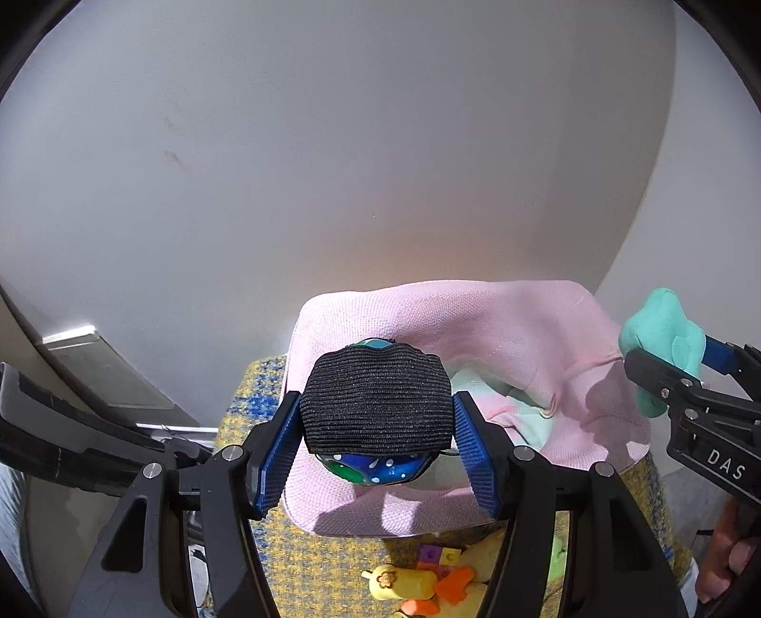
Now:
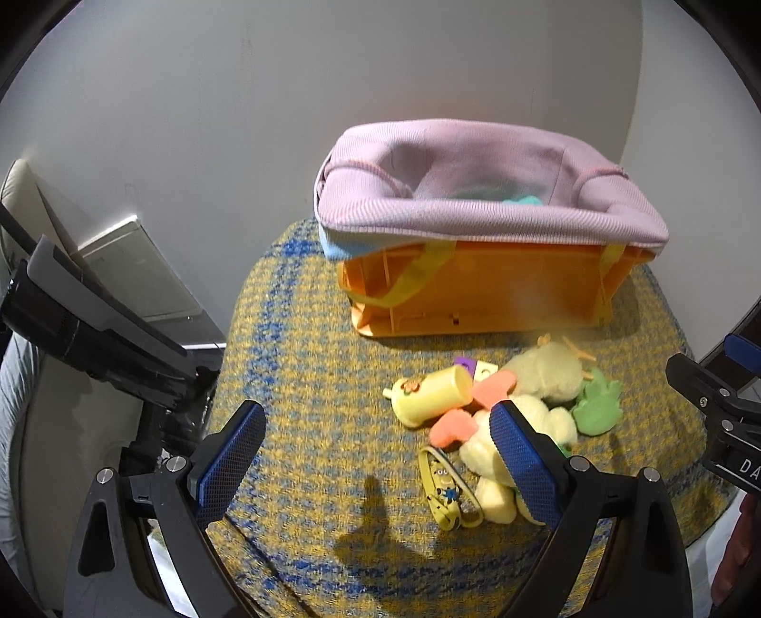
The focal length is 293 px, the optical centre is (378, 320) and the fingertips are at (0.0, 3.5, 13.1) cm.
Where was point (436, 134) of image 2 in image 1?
[414, 315]
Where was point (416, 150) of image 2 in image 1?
[392, 333]
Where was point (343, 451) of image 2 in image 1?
[334, 611]
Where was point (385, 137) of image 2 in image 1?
[359, 319]
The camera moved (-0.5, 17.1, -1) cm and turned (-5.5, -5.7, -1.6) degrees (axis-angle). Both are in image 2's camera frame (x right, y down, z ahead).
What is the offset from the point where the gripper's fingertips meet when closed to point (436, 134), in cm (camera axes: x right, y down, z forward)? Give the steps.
Same point in image 1: (414, 315)
Lens distortion: too large to triangulate
Depth ≈ 25.8 cm
Right of the camera ≈ 6.1 cm
Down from the camera ≈ -19.5 cm
From the fingertips = (right, down, depth) - fingertips = (6.1, -19.5, 25.8) - (0.0, 3.5, 13.1) = (6.1, -23.0, 12.7) cm
Would the fingertips close on that exact spot? no
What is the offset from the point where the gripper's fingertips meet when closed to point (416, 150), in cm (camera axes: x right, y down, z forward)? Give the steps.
Same point in image 1: (392, 333)
Lens distortion: too large to triangulate
Depth ≈ 26.3 cm
Right of the camera ≈ 3.9 cm
Down from the camera ≈ -17.5 cm
From the fingertips = (right, down, depth) - fingertips = (3.9, -17.5, 26.3) - (0.0, 3.5, 13.1) = (3.9, -21.0, 13.2) cm
Would the fingertips close on that exact spot? no
